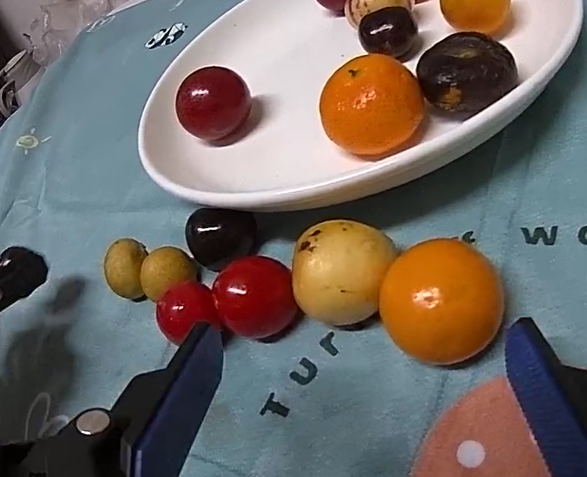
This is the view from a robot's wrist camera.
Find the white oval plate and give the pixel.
(252, 174)
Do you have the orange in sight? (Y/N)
Y
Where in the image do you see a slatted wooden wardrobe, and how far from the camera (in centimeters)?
not in this picture
